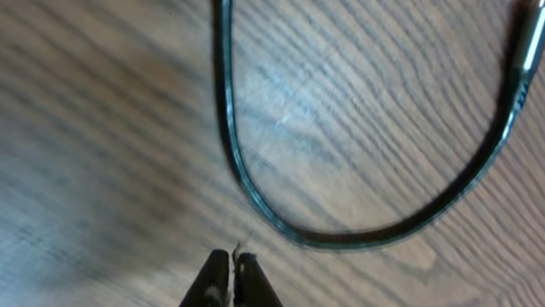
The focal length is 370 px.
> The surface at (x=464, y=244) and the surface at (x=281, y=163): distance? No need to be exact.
0.10 metres
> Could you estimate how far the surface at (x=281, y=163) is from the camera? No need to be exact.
0.13 metres
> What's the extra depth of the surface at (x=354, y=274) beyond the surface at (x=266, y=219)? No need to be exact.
0.02 metres
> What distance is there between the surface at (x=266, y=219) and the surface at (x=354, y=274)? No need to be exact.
0.05 metres
